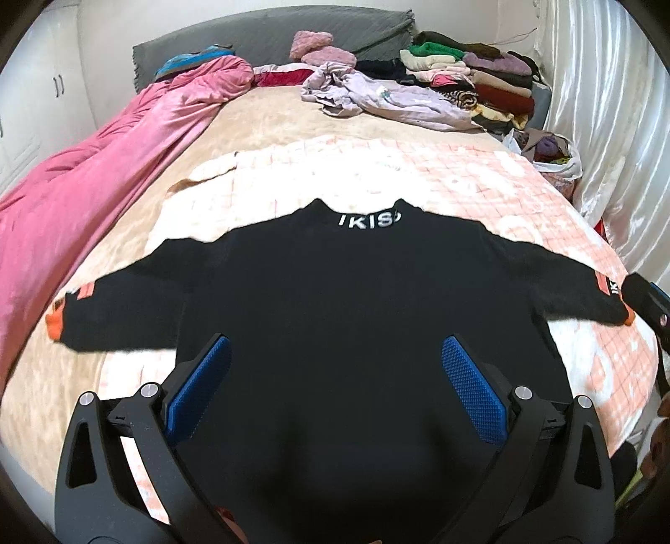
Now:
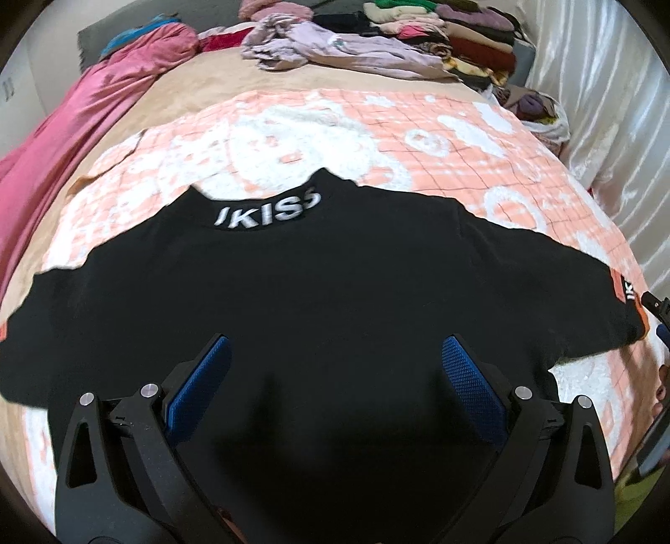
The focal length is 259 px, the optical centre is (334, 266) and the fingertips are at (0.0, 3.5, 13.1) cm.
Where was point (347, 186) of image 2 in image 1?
[417, 211]
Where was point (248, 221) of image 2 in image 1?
[361, 225]
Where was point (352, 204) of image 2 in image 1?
[420, 222]
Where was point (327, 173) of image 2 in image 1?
[403, 201]
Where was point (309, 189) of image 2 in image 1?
[396, 210]
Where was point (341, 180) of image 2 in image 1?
[412, 207]
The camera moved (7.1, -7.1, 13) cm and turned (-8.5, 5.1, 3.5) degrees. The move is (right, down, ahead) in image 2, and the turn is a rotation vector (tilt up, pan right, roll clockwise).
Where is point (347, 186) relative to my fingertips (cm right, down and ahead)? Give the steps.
Match in image 1: (417, 211)
Lens distortion: too large to triangulate
Depth ≈ 22.5 cm
Right of the camera ≈ 1.2 cm
Down from the camera ≈ -7.2 cm
Offset = (right, down, depth) − fingertips = (1.2, -7.2, 22.5) − (0.0, 3.5, 13.1) = (1.2, -10.7, 9.4) cm
Is that point where the fingertips would close? no
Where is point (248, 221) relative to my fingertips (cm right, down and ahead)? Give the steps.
Match in image 1: (361, 225)
Lens distortion: small
Corrected for the turn = (361, 225) rotated by (8.5, -5.1, -3.5) degrees = (335, 184)
Shift in x = 335 − 248 = 87 px
Pixels from centre = 335 − 334 = 1 px
Depth = (focal length × move right − pixels from centre × move ahead) / shift = (259 × 7.1 − 1 × 13) / 87 = (1838.9 − 13) / 87 = 1825.9 / 87 = 21.0 cm
Right of the camera ≈ -7.3 cm
Down from the camera ≈ -3.8 cm
Offset = (right, down, depth) − fingertips = (-7.3, -3.8, 21.0) − (0.0, 3.5, 13.1) = (-7.3, -7.3, 7.9) cm
Is that point where the fingertips would close? no
